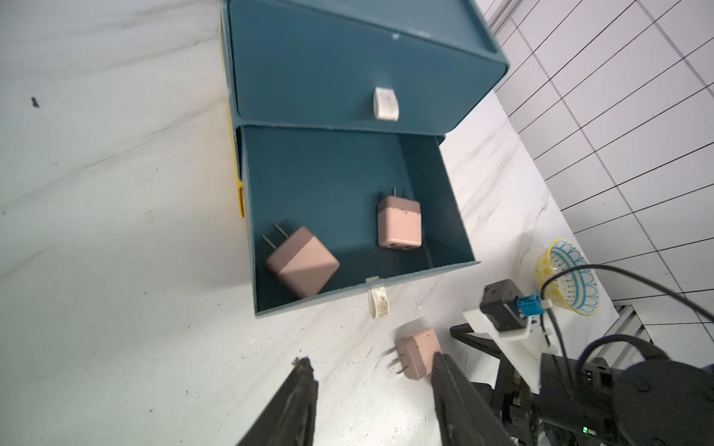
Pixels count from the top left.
Compared with the fingertips, the open drawer at column 425, row 184 sits off to the side by 0.06 m to the right.
The forward offset of the open drawer at column 425, row 184 from the gripper's fingertips along the gripper's axis is 0.20 m.
